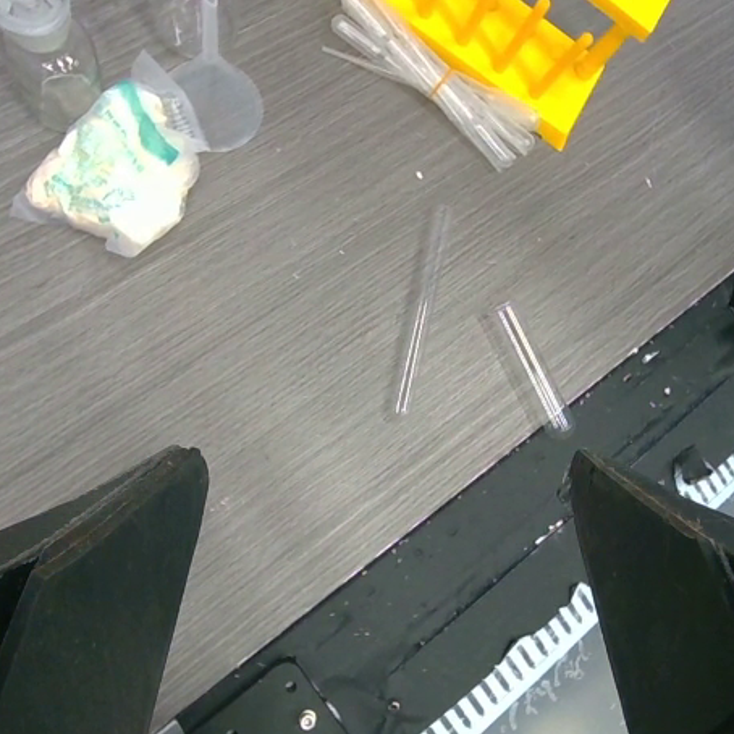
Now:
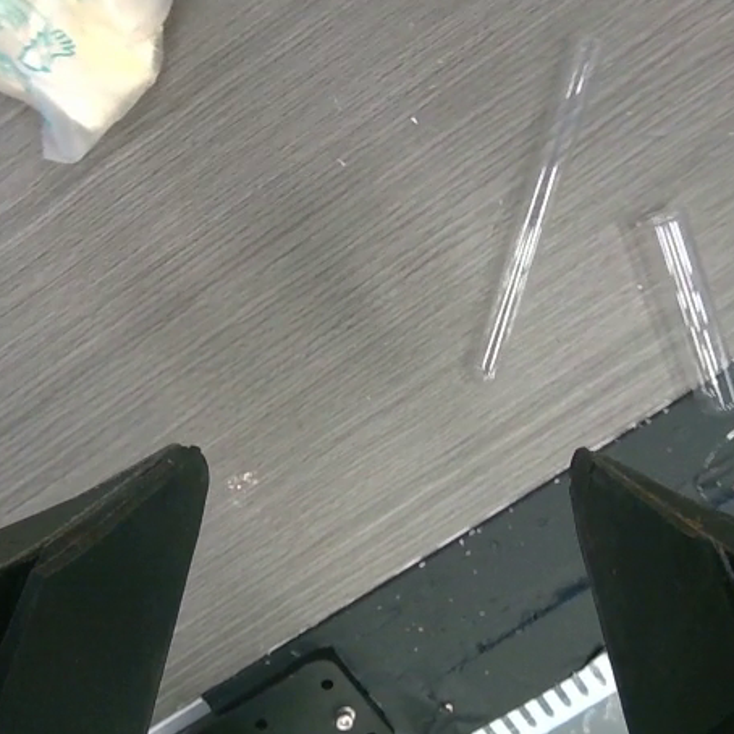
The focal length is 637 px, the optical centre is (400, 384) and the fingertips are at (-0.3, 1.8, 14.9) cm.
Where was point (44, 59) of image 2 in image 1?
[117, 200]
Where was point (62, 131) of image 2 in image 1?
[124, 241]
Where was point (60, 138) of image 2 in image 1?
[122, 245]
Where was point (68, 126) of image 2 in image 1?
[126, 240]
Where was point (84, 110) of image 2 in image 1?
[138, 231]
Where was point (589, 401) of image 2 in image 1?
[474, 435]
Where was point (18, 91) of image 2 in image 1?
[91, 223]
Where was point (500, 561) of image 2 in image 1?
[425, 567]
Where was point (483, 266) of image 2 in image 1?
[392, 342]
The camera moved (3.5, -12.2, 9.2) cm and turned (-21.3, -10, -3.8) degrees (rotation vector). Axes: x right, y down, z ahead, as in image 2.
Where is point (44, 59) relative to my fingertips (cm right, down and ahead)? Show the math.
In image 1: (117, 200)
Lens distortion: small
Corrected for the turn = (117, 200) rotated by (21.3, 10, 3.8) degrees = (222, -98)
Parallax in x = 222 − 44 = 178 px
Pixels from centre = 222 − 400 = -178 px
Depth = (focal length × move right − pixels from centre × move ahead) / parallax = (637 × 3.5 − (-178) × 9.2) / 178 = (2229.5 − (-1637.6)) / 178 = 3867.1 / 178 = 21.7 cm
Right of the camera ≈ -12.3 cm
Down from the camera ≈ -11.3 cm
From the fingertips = (right, down, depth) − fingertips = (-12.3, -11.3, 21.7) − (-0.3, 1.8, 14.9) = (-12.0, -13.1, 6.8) cm
Between the fingers? no
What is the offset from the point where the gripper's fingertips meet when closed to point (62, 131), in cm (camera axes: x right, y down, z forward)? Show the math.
In image 1: (124, 241)
Lens distortion: small
Corrected for the turn = (124, 241) rotated by (21.3, 10, 3.8) degrees = (233, -44)
Parallax in y = -44 − 131 = -175 px
Pixels from centre = -44 − 384 = -428 px
Depth = (focal length × move down − pixels from centre × move ahead) / parallax = (637 × (-12.2) − (-428) × 9.2) / (-175) = (-7771.4 − (-3937.6)) / (-175) = -3833.8 / (-175) = 21.9 cm
Right of the camera ≈ -11.8 cm
Down from the camera ≈ -8.8 cm
From the fingertips = (right, down, depth) − fingertips = (-11.8, -8.8, 21.9) − (-0.3, 1.8, 14.9) = (-11.5, -10.6, 7.0) cm
Between the fingers? no
